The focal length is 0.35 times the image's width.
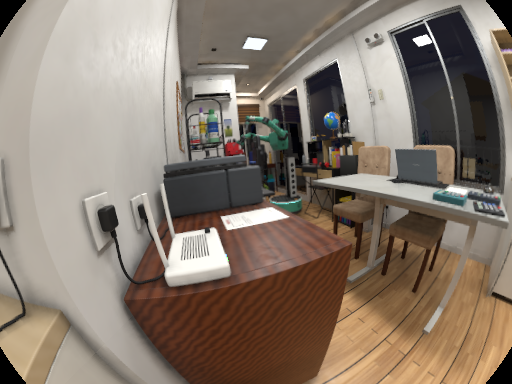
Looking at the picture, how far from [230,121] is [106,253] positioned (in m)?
3.421

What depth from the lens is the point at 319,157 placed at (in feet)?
10.397

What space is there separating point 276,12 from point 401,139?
2.313 meters

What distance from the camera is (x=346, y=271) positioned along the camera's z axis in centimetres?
37.4

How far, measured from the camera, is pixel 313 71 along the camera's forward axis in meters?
2.722

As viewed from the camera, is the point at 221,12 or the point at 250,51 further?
the point at 250,51

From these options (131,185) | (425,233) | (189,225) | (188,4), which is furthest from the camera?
(188,4)

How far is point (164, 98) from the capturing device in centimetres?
97.7

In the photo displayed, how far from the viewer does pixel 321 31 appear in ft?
6.388

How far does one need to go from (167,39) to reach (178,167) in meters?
1.116

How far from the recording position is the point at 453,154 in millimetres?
749

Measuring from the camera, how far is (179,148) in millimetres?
2039

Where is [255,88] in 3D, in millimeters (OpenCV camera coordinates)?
(-14, -2985, 4615)

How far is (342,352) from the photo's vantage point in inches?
24.19

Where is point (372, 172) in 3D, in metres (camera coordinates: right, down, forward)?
(1.211, -0.203, 1.598)

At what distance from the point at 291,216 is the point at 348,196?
219.2 centimetres

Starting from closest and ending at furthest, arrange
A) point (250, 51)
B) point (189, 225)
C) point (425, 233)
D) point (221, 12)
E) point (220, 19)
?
point (189, 225), point (425, 233), point (221, 12), point (220, 19), point (250, 51)

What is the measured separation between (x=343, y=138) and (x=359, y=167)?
0.745 m

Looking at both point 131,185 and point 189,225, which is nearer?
point 131,185

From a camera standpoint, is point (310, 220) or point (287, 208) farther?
point (287, 208)

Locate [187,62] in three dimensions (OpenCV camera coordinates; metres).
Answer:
(-1.190, -2.250, 2.411)

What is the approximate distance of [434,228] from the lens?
0.810 meters

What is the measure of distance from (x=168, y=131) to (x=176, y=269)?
3.751 ft
